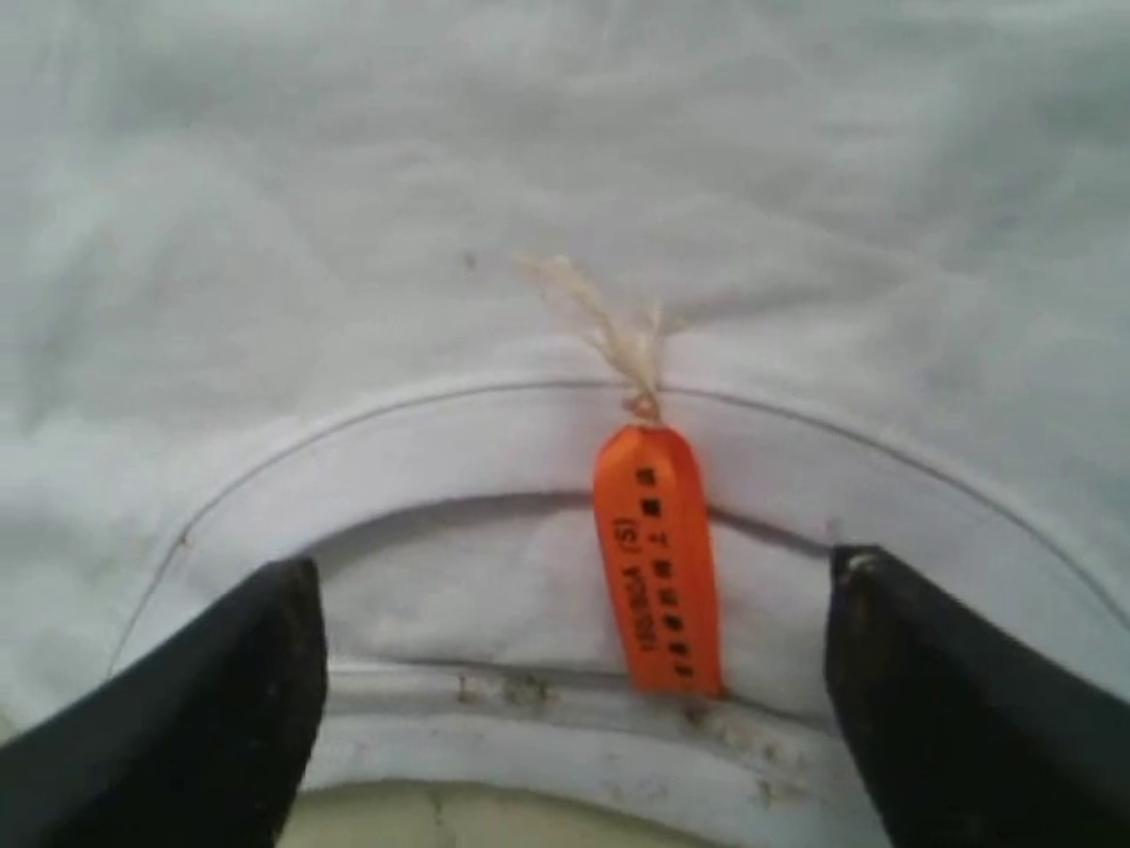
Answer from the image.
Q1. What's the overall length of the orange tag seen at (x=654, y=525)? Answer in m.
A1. 0.044

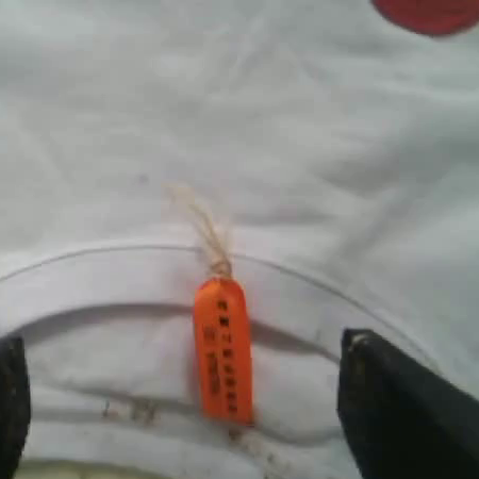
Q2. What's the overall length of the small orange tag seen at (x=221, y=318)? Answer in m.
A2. 0.043

